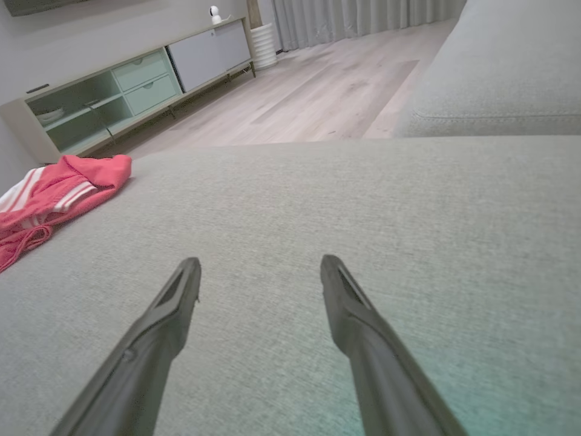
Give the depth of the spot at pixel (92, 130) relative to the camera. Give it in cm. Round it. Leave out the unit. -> 179
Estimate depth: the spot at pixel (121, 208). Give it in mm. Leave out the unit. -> 318
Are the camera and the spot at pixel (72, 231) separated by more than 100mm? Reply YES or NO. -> YES.
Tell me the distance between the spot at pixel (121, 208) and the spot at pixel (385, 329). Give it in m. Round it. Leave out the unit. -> 0.33
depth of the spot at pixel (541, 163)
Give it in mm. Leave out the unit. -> 221
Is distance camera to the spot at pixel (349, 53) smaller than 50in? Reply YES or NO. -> NO.
